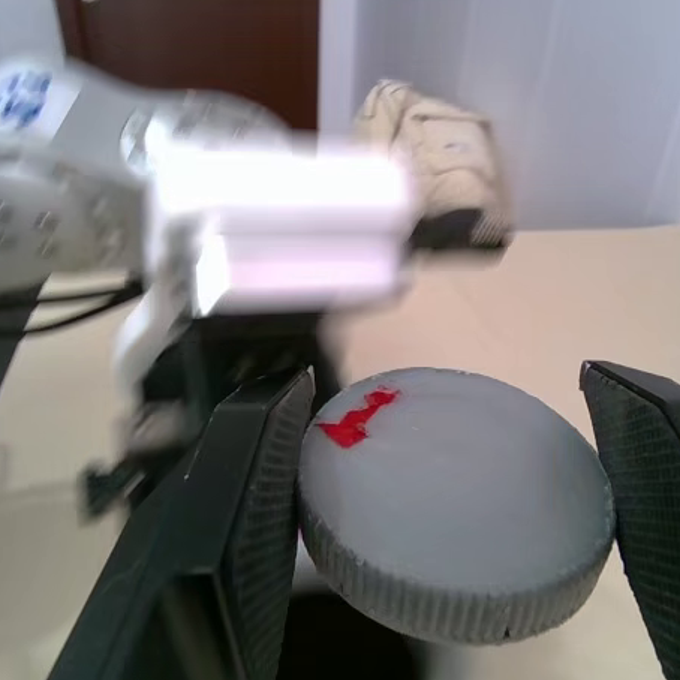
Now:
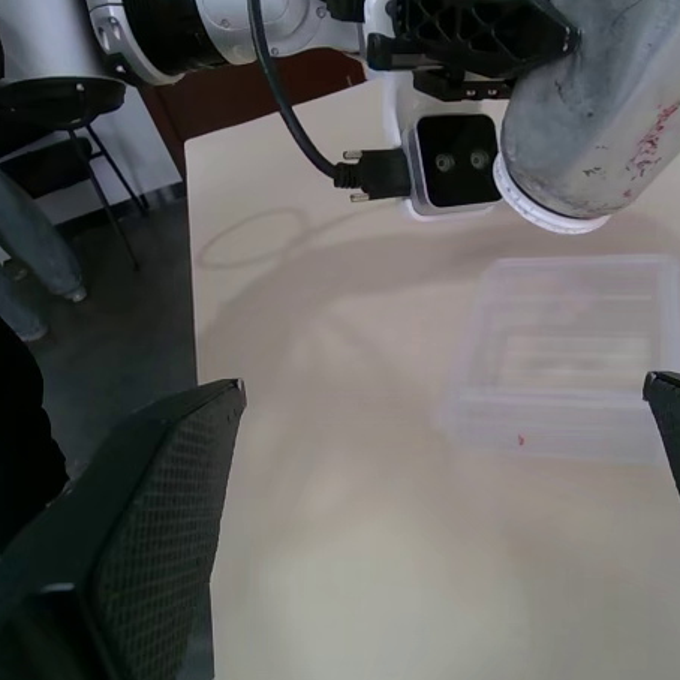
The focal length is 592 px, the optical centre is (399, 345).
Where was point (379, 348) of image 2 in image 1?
out of view
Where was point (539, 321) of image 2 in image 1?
out of view
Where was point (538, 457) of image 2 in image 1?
out of view
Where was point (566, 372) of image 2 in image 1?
out of view
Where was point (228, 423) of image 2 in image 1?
on the gripper
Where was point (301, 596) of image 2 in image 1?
out of view
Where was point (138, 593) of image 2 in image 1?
on the gripper
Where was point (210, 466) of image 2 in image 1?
on the gripper
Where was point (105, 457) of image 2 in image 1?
on the gripper
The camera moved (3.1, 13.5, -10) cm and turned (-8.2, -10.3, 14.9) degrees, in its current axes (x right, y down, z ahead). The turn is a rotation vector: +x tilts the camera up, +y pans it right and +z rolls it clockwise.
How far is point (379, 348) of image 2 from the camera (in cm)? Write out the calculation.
Same point in image 1: out of view, so can't triangulate
Depth: about 35.8 cm
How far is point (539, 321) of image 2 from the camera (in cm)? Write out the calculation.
Same point in image 1: out of view, so can't triangulate
Depth: about 33.9 cm
